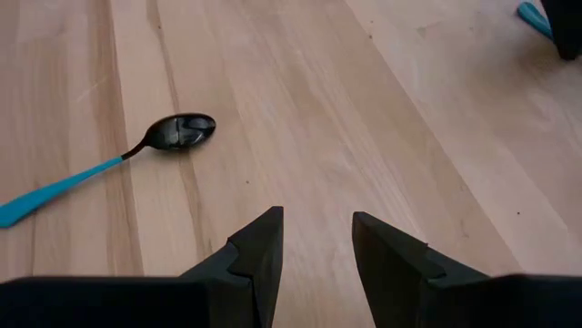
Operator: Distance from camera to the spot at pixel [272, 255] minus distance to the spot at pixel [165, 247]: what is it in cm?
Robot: Approximately -12.6 cm
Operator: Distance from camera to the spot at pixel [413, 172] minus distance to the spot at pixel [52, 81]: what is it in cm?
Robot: Approximately -5.2 cm
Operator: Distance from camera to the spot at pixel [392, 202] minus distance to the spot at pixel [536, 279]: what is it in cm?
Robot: Approximately 17.5 cm
